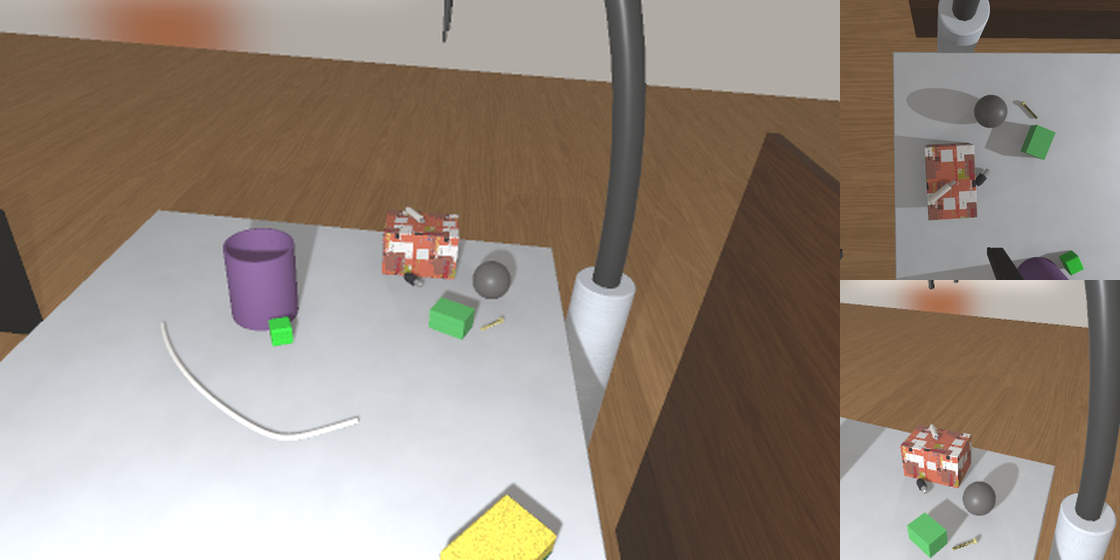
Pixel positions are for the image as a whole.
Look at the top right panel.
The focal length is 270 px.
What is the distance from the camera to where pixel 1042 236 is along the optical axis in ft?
1.708

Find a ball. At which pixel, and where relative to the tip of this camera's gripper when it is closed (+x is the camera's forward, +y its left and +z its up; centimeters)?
[990, 111], offset (29.6, -5.1, 10.7)

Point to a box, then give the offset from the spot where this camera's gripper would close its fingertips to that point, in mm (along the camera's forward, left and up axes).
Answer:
(946,171), offset (268, 17, 12)

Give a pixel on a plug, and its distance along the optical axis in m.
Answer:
(940, 192), 0.402 m

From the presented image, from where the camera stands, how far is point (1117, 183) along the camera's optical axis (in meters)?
0.541

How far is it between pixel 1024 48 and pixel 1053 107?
855 mm

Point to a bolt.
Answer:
[1028, 110]

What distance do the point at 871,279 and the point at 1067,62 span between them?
1239 mm

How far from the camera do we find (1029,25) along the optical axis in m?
1.137

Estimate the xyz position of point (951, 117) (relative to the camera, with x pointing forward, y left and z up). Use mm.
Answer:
(486, 52, 41)

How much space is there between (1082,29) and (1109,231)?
0.949 m

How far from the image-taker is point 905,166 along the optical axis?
475 millimetres

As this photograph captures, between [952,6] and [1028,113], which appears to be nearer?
[952,6]

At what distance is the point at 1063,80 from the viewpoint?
51.7 centimetres

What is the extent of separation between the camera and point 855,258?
1.189 meters

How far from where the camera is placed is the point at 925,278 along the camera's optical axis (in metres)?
0.487

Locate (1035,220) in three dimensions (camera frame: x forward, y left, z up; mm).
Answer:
(518, -101, -149)

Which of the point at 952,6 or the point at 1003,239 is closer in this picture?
the point at 952,6

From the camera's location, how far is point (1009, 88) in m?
0.501

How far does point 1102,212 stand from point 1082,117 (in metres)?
0.182

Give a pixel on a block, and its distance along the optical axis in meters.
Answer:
(1038, 142), 0.481 meters
